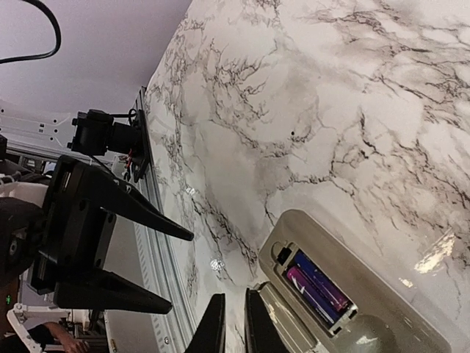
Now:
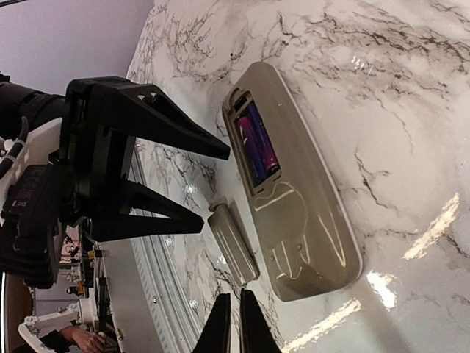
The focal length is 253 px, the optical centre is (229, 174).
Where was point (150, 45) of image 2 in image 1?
[179, 64]
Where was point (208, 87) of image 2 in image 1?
[258, 158]
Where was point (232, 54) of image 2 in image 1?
[293, 134]
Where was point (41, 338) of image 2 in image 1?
[28, 330]
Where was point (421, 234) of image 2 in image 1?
out of view
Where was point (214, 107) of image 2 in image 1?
[263, 186]
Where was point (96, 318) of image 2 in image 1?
[87, 320]
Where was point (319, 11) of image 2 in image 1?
[411, 134]
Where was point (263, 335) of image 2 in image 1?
on the gripper
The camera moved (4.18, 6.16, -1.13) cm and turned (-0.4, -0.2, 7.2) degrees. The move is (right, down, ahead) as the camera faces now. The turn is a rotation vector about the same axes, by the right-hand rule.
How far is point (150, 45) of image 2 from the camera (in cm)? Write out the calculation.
Match in image 1: (179, 64)
Lens distortion: too large to triangulate
Depth by eye ≈ 43.6 cm
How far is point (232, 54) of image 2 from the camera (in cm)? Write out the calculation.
Match in image 1: (293, 134)
Lens distortion: too large to triangulate
Depth by eye ≈ 19.4 cm
